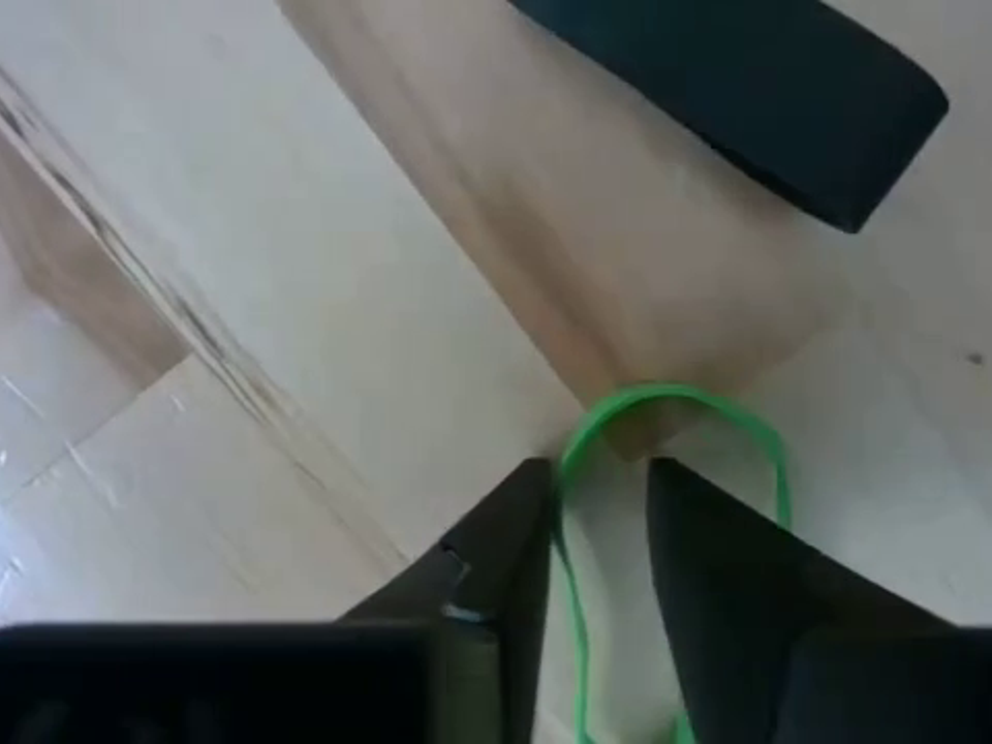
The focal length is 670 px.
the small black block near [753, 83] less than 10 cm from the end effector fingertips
yes
